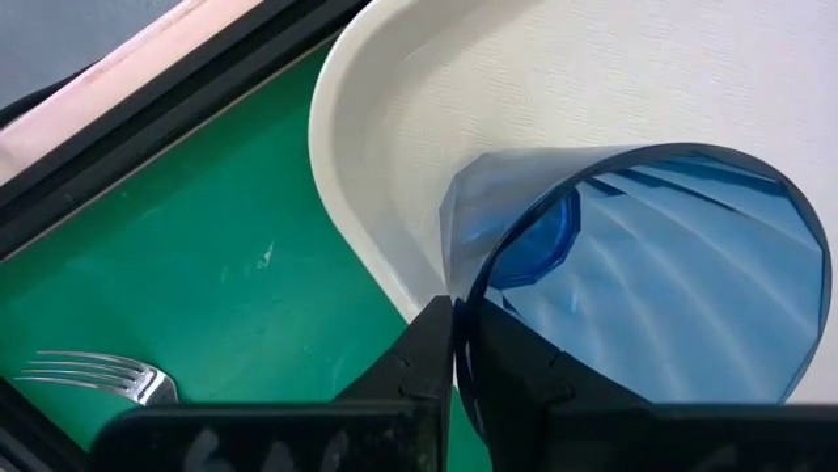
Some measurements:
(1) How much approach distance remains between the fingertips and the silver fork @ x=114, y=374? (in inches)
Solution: 3.5
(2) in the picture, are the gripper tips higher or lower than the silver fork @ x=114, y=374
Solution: higher
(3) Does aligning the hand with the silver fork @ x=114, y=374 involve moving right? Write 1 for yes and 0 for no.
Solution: 0
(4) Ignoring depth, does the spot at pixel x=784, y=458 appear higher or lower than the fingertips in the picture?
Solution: lower
